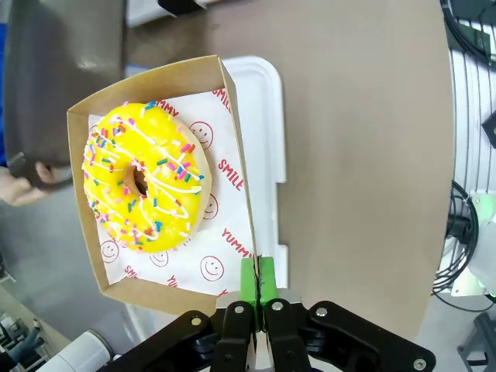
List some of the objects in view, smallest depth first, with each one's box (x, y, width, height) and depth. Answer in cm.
yellow donut: [82, 102, 130, 151]; 16.1 cm
white plastic tray: [223, 56, 65, 232]; 39.0 cm
white cylindrical container: [38, 331, 74, 41]; 211.6 cm

